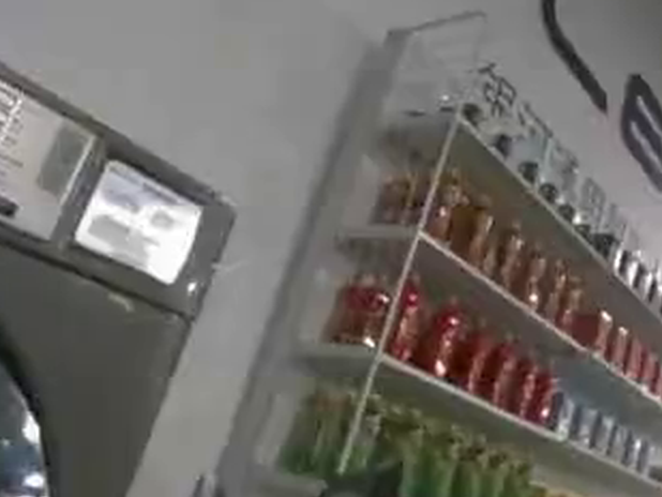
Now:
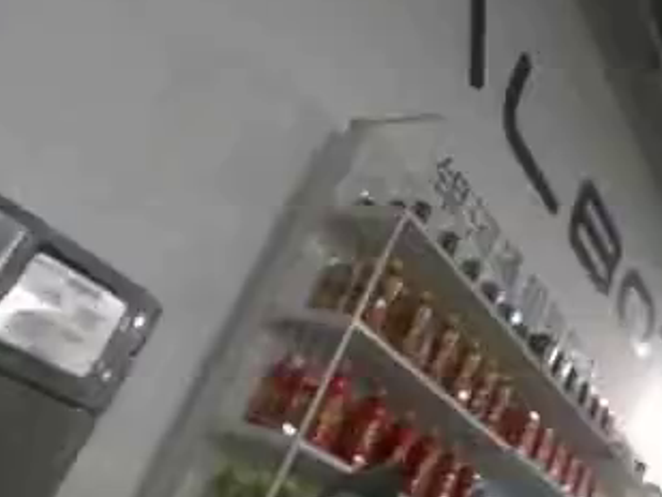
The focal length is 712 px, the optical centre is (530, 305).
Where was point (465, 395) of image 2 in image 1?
[536, 299]
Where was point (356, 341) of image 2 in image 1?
[422, 253]
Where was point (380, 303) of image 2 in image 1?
[442, 212]
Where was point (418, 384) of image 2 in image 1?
[489, 290]
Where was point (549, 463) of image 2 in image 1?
[625, 363]
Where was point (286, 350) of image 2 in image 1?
[355, 269]
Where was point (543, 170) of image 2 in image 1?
[588, 66]
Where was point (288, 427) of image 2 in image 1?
[368, 341]
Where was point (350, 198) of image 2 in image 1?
[399, 110]
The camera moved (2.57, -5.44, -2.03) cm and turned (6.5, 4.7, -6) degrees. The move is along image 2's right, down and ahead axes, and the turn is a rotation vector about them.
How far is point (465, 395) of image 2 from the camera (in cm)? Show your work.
Same point in image 1: (536, 299)
Lens distortion: small
Without the rotation = (536, 299) rotated by (-6.5, -4.7, 6) degrees = (474, 378)
Shift in y = 378 - 395 = -17 px
Pixels from centre = 378 - 305 = 73 px
Depth = (focal length * move down - pixels from centre * move ahead) / shift = (712 * (-5.44) - 73 * (-2.03)) / (-17) = (-3873.28 - (-148.19)) / (-17) = -3725.09 / (-17) = 219.1 cm
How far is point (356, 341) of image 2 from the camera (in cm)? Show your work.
Same point in image 1: (422, 253)
Lens distortion: small
Without the rotation = (422, 253) rotated by (-6.5, -4.7, 6) degrees = (364, 319)
Shift in y = 319 - 341 = -22 px
Pixels from centre = 319 - 305 = 14 px
Depth = (focal length * move down - pixels from centre * move ahead) / shift = (712 * (-5.44) - 14 * (-2.03)) / (-22) = (-3873.28 - (-28.42)) / (-22) = -3844.86 / (-22) = 174.8 cm
